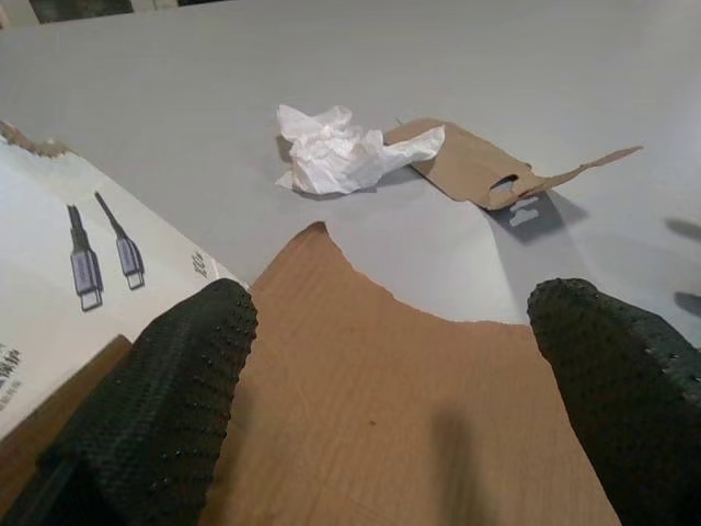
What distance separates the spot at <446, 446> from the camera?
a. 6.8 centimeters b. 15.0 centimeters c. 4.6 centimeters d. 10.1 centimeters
b. 15.0 centimeters
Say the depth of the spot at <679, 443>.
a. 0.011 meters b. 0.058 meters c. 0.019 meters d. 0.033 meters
b. 0.058 meters
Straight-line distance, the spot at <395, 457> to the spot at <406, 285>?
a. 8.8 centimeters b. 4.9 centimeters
a. 8.8 centimeters
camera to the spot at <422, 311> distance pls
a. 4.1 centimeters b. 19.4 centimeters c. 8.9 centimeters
b. 19.4 centimeters
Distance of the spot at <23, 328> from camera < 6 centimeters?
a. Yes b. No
b. No
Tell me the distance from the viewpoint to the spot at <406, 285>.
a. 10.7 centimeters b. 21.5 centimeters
b. 21.5 centimeters
